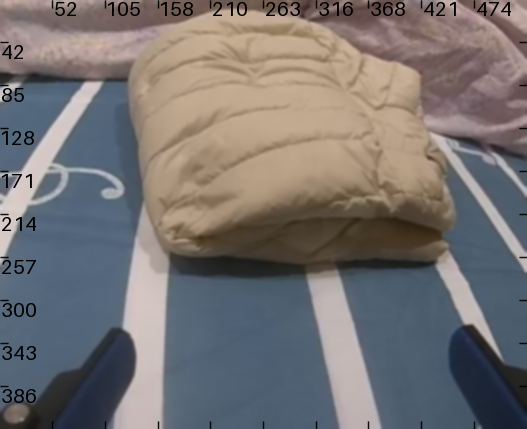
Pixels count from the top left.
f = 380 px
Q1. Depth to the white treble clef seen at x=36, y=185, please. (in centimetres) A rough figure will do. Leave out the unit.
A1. 31

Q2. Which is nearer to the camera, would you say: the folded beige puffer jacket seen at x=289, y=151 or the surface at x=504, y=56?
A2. folded beige puffer jacket seen at x=289, y=151

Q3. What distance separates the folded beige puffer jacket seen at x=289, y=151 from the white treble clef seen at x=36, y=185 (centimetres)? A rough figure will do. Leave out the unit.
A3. 23

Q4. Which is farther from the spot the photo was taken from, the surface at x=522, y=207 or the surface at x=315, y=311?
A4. surface at x=522, y=207

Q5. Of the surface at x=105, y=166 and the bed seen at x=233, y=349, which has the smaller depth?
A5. bed seen at x=233, y=349

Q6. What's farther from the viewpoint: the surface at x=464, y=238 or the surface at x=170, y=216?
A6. surface at x=464, y=238

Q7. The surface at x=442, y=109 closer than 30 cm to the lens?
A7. no

